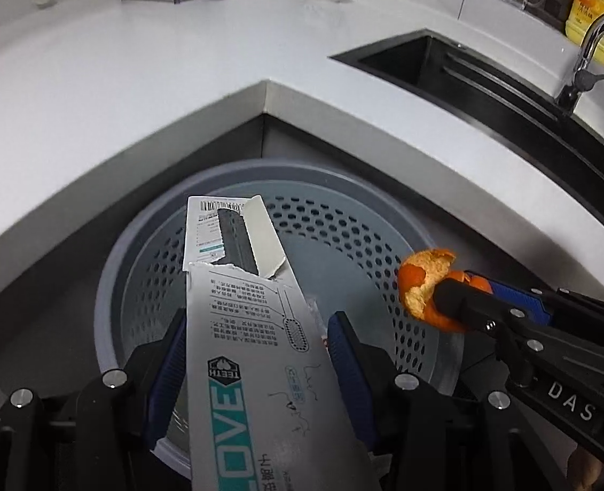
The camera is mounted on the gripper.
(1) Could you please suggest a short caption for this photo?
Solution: Gripper holding box over basket
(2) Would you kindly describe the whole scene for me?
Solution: A torn, mostly white cardboard box with teal lettering is in front of the camera, between the dark jaws of a gripper, above a round grey plastic basket with holes. To the right, another black gripper arm marked "DAS" is by a piece of orange peel. Behind them is a white corner counter with a black sink and a faucet.
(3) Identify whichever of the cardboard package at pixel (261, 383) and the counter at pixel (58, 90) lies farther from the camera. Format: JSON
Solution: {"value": "counter"}
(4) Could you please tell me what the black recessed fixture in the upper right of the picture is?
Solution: A kitchen sink
